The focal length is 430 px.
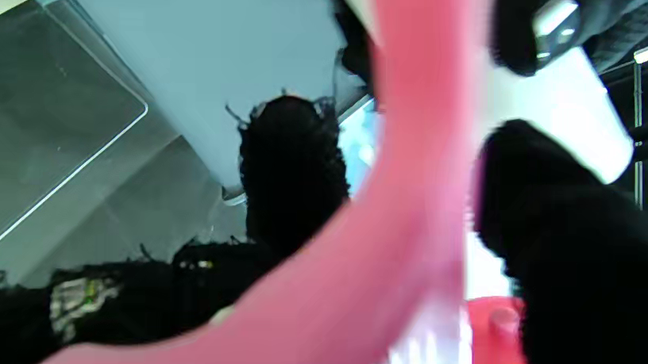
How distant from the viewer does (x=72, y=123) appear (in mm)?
444

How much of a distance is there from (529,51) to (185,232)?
17.26 inches

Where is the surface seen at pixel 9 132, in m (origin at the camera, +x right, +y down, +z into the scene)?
(-0.319, -0.051, 0.401)

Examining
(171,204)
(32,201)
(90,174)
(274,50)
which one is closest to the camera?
(274,50)

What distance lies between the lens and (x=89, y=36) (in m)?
0.490

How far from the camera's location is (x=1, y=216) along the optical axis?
37.4cm

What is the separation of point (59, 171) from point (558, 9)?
0.454m

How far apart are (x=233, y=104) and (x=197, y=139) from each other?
39 millimetres

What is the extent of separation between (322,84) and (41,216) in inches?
12.19

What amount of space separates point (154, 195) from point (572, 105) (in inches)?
17.17

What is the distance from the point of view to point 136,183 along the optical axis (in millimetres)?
468

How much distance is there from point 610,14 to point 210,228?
1.475 ft

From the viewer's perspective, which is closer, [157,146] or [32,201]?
[32,201]

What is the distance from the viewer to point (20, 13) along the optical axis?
0.444m

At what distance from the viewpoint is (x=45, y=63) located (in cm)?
44.6

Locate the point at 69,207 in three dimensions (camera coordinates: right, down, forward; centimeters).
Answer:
(-26.3, 2.6, 41.6)

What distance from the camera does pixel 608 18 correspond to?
0.120 m

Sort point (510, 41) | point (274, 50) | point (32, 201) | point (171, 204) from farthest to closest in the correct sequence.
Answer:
point (171, 204), point (32, 201), point (274, 50), point (510, 41)

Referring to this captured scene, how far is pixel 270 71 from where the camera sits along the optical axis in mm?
303

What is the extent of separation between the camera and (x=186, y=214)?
0.494m

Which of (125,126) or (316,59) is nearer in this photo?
(316,59)

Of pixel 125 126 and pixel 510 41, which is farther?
pixel 125 126

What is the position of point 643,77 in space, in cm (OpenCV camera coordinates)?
(217.4, -71.6, 334.9)
